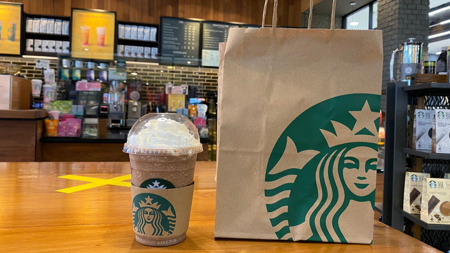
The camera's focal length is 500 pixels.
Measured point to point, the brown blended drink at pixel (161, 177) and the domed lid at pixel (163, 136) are 56 millimeters apart.
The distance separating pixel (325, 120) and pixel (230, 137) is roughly 134 millimeters.
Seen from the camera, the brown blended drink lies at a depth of 672 millimeters.
